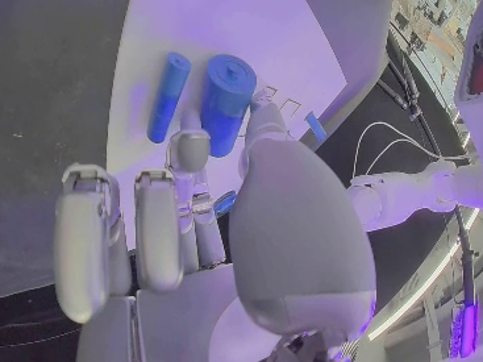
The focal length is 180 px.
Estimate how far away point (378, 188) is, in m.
0.342
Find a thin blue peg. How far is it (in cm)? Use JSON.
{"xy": [166, 96], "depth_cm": 9.5}
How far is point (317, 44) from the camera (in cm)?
16.2
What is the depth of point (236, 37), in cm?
10.8
